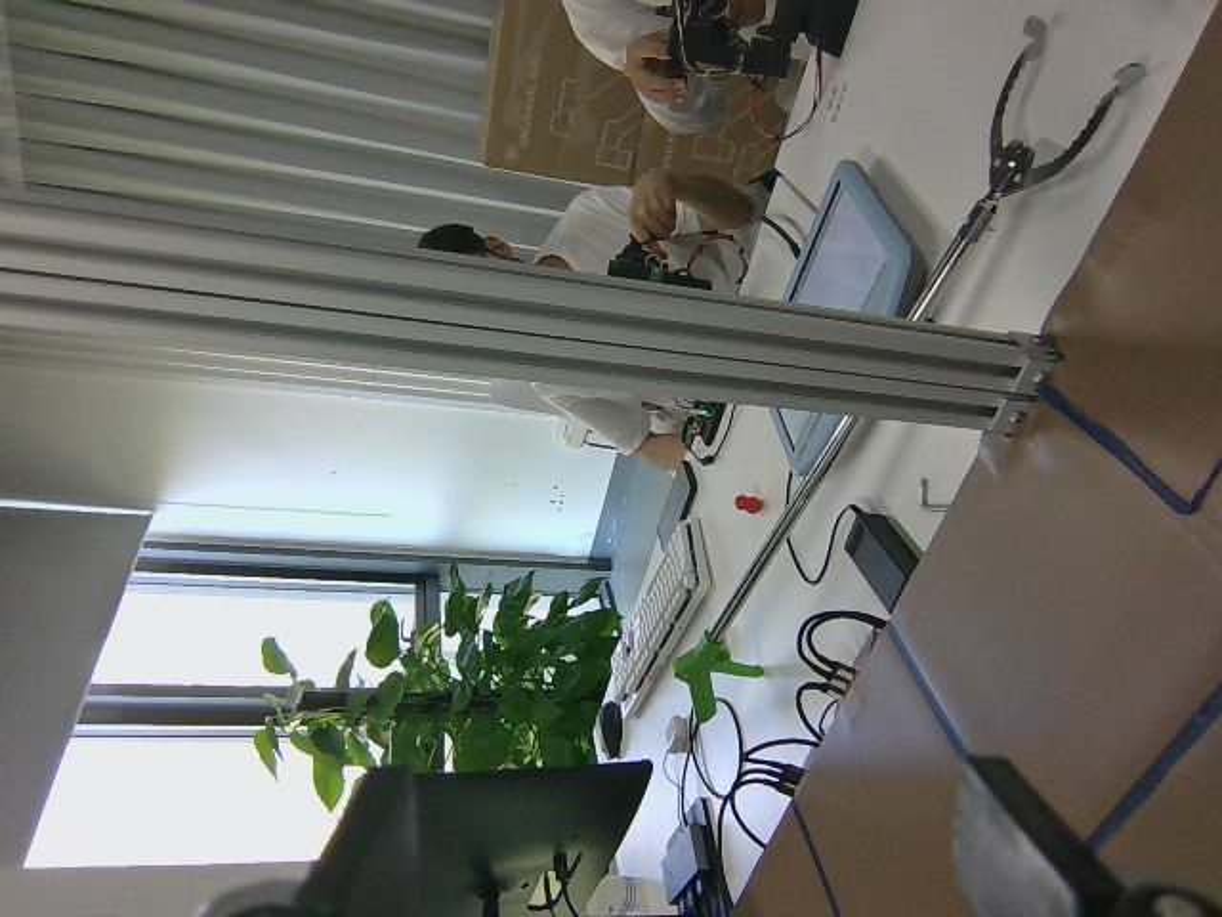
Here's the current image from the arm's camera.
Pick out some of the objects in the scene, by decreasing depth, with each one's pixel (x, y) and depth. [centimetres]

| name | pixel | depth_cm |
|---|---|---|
| black computer mouse | [610, 715] | 166.0 |
| white keyboard | [669, 602] | 135.9 |
| blue tablet | [854, 256] | 92.1 |
| black power adapter | [884, 554] | 82.9 |

